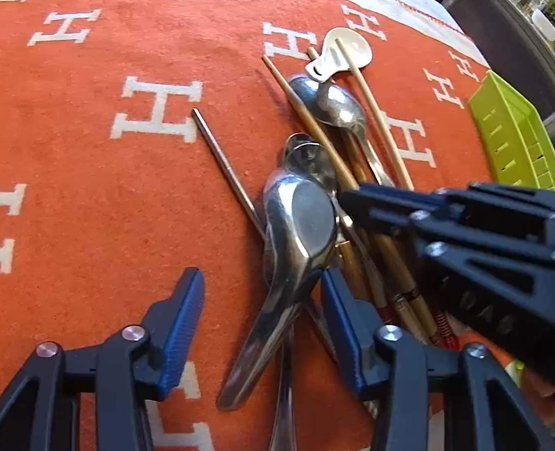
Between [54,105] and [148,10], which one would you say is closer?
[54,105]

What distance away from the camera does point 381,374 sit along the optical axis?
0.070 metres

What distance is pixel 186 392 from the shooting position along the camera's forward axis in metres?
0.110

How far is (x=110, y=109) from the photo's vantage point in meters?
0.136

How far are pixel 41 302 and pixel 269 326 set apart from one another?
9.8 centimetres

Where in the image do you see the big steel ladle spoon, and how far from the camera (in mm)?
(297, 227), 121 mm

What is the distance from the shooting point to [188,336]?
0.308 ft

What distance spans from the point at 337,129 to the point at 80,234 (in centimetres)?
14.7

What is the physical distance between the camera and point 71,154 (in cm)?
12.2

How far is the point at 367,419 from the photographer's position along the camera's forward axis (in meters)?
0.130

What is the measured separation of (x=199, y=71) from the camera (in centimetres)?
16.3

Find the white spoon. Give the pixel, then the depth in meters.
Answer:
(359, 51), 0.212 meters

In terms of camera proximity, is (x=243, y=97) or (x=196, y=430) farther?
(x=243, y=97)

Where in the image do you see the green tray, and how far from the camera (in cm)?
(515,133), 20.8 cm

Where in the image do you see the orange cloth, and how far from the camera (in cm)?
(83,157), 12.4 cm

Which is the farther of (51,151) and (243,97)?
(243,97)

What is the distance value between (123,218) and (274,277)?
0.071 m

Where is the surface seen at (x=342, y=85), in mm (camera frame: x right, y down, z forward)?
(48, -99, 199)

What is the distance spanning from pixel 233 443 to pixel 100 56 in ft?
0.722

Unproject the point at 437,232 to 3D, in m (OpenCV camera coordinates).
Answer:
(0.057, 0.004, 0.100)

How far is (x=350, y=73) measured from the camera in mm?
207
